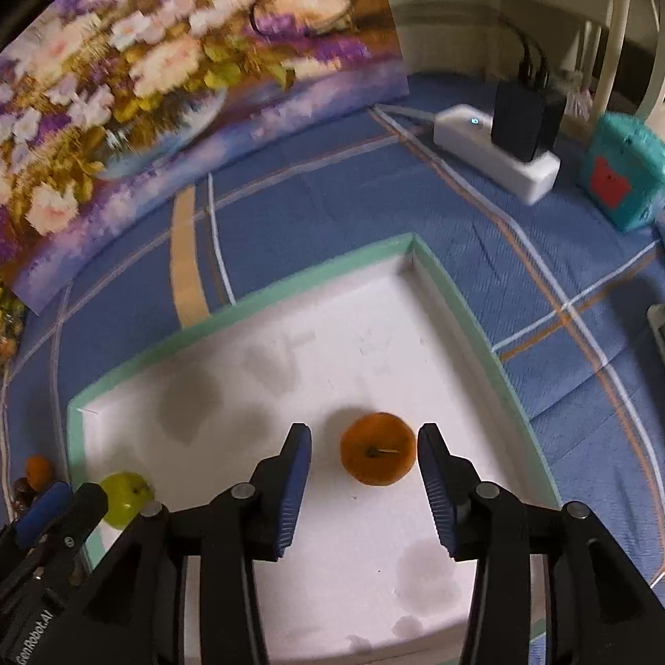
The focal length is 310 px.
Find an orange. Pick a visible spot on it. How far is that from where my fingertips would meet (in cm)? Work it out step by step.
Where the fingertips would meet: at (364, 437), depth ~ 12.9 cm
Orange: at (378, 446), depth ~ 13.3 cm
Forward = object depth - fingertip depth = 13.3 - 12.9 = 0.4 cm
Right of the fingertips ~ 0.6 cm
Down from the fingertips ~ 0.5 cm
Distance = sqrt(forward**2 + right**2 + down**2) = sqrt(0.4**2 + 0.6**2 + 0.5**2) = 0.9 cm
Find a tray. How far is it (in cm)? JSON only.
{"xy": [373, 329], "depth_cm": 18.4}
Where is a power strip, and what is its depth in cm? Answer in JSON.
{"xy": [461, 128], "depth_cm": 21.2}
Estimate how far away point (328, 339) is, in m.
0.186
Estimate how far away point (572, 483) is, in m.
0.137
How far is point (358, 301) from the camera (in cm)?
19.1
